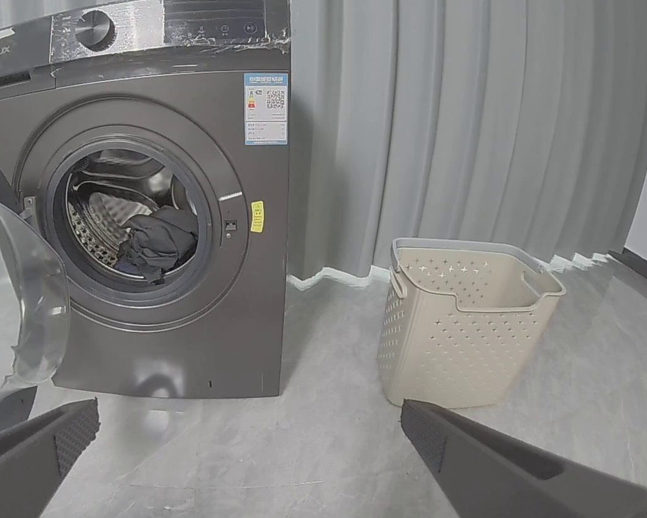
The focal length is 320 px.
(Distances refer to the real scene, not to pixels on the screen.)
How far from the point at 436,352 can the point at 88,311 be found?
754 millimetres

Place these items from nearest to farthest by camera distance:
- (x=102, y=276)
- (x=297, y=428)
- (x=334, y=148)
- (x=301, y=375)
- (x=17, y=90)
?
(x=17, y=90)
(x=102, y=276)
(x=297, y=428)
(x=301, y=375)
(x=334, y=148)

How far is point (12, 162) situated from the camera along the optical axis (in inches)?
15.14

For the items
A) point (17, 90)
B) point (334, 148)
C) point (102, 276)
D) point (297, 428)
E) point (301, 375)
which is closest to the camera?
point (17, 90)

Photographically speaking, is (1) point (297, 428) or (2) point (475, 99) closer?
(1) point (297, 428)

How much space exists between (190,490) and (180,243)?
1.707ft

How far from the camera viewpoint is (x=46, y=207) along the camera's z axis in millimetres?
443

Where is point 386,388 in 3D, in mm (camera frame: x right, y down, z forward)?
(169, 332, 824)

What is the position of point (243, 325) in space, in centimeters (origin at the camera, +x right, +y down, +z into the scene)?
(-16.0, 13.7, 64.3)

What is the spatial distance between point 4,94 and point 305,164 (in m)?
0.888

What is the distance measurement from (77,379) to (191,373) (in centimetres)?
30.9

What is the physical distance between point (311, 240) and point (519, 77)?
1.063 metres

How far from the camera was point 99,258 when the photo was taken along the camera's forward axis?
0.595m

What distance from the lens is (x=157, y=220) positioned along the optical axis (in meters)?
0.631

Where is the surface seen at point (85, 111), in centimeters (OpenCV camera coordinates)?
(-37.1, -24.0, 39.5)

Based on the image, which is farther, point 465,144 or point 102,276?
point 465,144

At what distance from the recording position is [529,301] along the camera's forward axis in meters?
0.797

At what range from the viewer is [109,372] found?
0.635 m

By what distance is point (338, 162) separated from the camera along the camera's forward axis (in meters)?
1.159

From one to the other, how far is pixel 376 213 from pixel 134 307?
3.058 feet

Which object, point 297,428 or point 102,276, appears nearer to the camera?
point 102,276

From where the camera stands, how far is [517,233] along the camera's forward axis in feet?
4.867

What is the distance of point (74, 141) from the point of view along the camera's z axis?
16.25 inches
